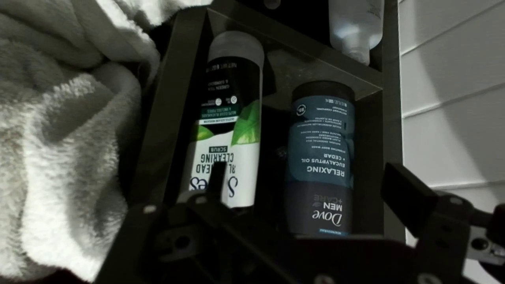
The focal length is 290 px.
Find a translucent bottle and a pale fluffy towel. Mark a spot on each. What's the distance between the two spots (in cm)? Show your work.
Translucent bottle: at (356, 15), depth ~ 28.0 cm
Pale fluffy towel: at (71, 107), depth ~ 15.0 cm
Gap in the image plane ~ 22.1 cm
Depth gap = 28.0 - 15.0 = 13.0 cm
Total distance = sqrt(gap in the image plane**2 + depth gap**2) = sqrt(22.1**2 + 13.0**2) = 25.6 cm
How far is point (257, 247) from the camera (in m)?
0.08
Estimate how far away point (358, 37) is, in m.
0.28
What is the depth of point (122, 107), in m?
0.17
